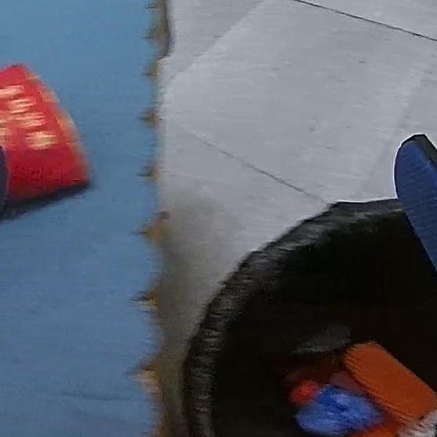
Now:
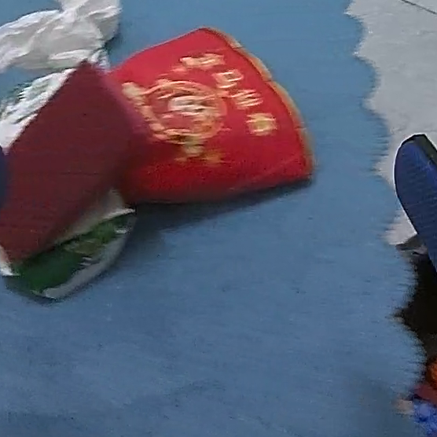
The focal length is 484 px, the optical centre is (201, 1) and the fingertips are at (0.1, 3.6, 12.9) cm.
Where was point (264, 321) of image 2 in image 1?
[42, 299]
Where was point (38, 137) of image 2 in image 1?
out of view
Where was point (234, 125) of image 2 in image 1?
[19, 142]
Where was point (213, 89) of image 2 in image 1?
[8, 114]
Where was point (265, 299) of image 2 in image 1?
[44, 280]
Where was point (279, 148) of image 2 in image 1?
[54, 160]
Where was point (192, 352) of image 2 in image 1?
out of view
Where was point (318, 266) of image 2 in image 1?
[87, 256]
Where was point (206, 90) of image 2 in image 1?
[3, 115]
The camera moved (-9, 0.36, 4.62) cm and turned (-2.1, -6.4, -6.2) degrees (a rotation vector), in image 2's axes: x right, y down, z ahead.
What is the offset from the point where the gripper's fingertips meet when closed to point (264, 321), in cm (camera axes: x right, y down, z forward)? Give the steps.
Same point in image 1: (42, 299)
Lens distortion: too large to triangulate
Depth ≈ 15.1 cm
Right of the camera ≈ 2.3 cm
Down from the camera ≈ 12.0 cm
Offset = (right, down, depth) - fingertips = (2.3, 12.0, 15.1) - (0.1, 3.6, 12.9) = (2.2, 8.4, 2.2) cm
Between the fingers? no
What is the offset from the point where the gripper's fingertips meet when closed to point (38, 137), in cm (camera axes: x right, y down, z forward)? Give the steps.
Same point in image 1: out of view, so can't triangulate
Depth ≈ 18.2 cm
Right of the camera ≈ -6.6 cm
Down from the camera ≈ 5.5 cm
Offset = (right, down, depth) - fingertips = (-6.6, 5.5, 18.2) - (0.1, 3.6, 12.9) = (-6.7, 1.9, 5.3) cm
Between the fingers? no
